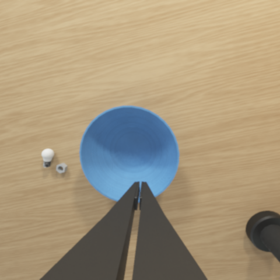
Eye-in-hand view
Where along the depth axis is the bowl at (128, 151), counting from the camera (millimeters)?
321
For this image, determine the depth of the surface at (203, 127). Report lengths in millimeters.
299
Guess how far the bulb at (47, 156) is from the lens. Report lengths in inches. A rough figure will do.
13
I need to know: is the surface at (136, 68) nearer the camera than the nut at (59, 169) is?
Yes.
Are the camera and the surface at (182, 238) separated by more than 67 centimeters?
No.
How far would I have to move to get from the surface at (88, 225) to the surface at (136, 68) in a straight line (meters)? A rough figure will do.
0.38
